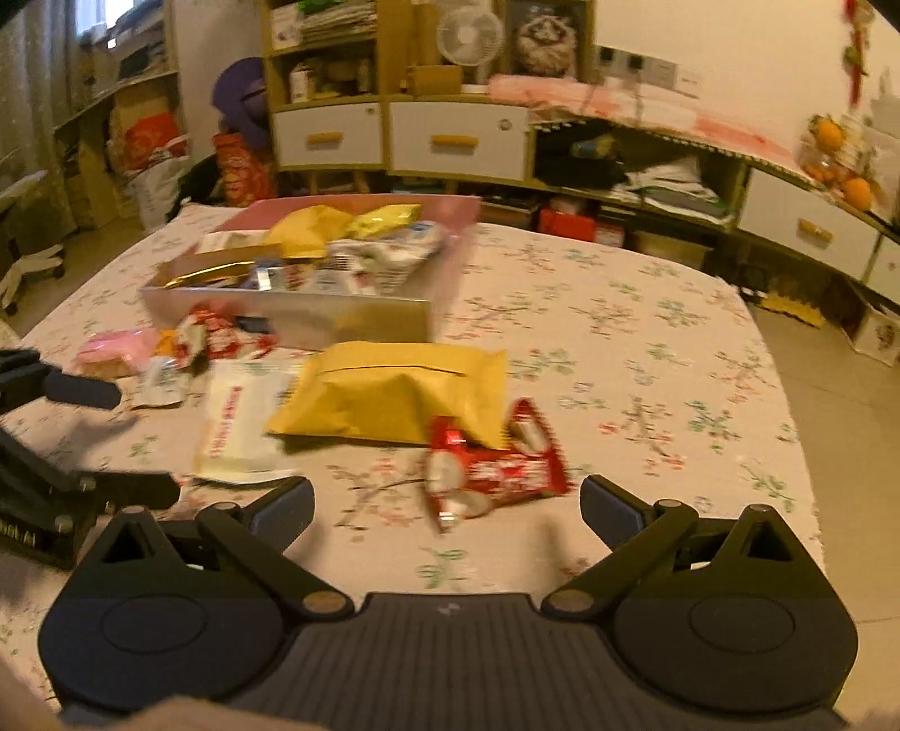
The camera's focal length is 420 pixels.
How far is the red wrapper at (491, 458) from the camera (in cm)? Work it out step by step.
Actual size ≈ 6.2 cm
Endpoints: (422, 479), (555, 439)
Size in pixels = √((555 - 422)² + (479 - 439)²) = 139 px
Distance from the camera = focal length · actual size / size in pixels = 420 · 6.2 / 139 = 18.7 cm
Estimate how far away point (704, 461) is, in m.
0.205
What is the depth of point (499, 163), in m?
0.953
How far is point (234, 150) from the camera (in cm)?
115.9
